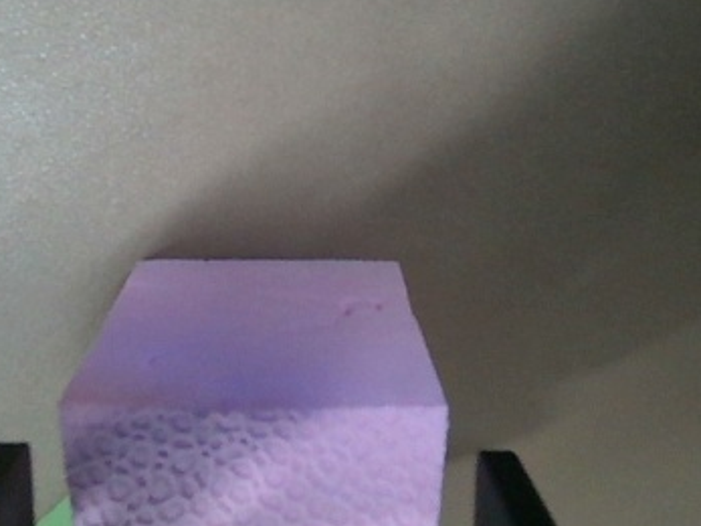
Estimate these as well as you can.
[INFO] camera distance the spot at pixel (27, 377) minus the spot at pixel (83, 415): 7.2 cm
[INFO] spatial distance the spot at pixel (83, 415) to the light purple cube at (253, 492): 2.8 cm
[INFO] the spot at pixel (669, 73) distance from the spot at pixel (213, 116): 9.8 cm
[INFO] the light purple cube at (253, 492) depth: 12.3 cm
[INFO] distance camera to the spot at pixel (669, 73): 16.8 cm
